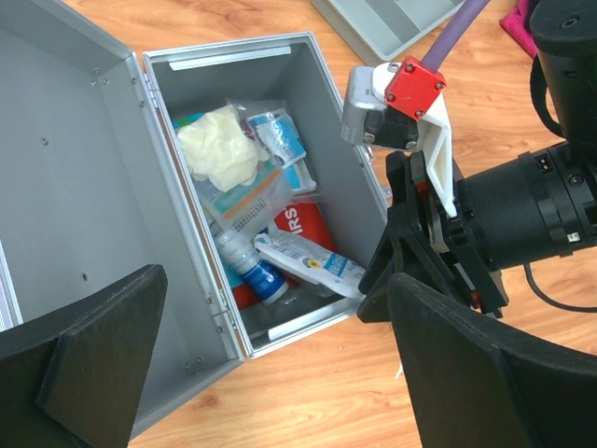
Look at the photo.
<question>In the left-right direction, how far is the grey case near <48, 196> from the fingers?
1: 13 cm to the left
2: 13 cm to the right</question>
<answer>1: 13 cm to the left</answer>
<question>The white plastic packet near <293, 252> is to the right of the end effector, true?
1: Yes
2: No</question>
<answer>1: Yes</answer>
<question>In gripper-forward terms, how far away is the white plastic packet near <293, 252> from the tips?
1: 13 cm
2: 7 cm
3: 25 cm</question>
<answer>1: 13 cm</answer>
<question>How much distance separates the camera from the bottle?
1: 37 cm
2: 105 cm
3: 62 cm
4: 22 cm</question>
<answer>1: 37 cm</answer>
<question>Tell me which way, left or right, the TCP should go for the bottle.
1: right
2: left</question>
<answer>2: left</answer>
